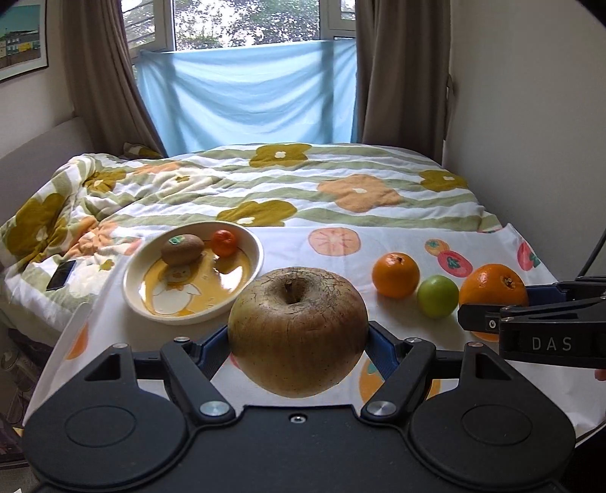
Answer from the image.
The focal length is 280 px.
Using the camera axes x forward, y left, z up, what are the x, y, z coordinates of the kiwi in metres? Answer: (0.365, 0.156, 0.019)
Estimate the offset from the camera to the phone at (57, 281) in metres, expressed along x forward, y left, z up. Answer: (0.613, 0.715, -0.055)
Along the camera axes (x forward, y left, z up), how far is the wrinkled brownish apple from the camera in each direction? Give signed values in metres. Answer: (0.111, 0.000, -0.025)
